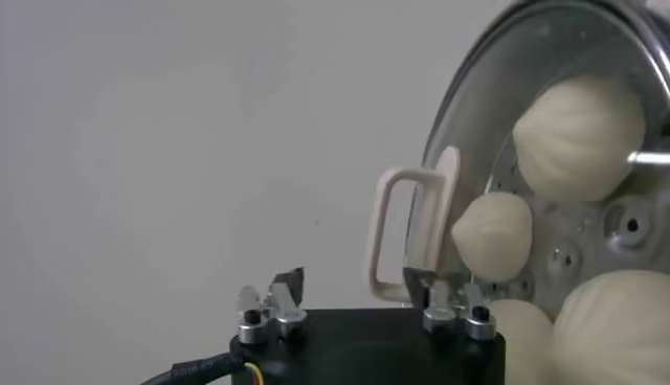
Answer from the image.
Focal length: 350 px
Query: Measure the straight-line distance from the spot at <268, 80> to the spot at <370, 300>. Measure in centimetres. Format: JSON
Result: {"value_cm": 38}
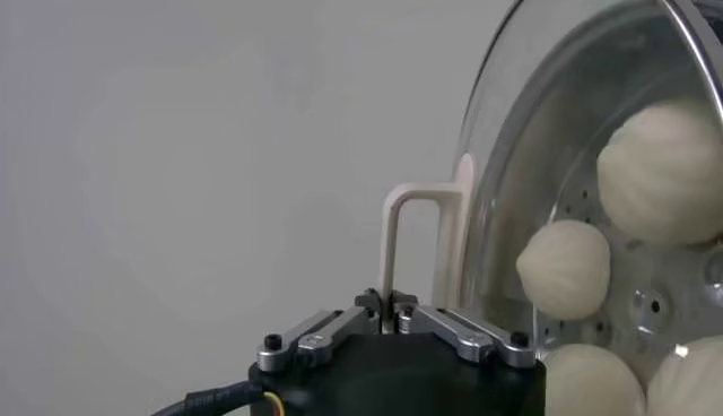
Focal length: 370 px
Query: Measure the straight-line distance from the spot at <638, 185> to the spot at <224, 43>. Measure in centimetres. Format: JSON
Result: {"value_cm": 49}
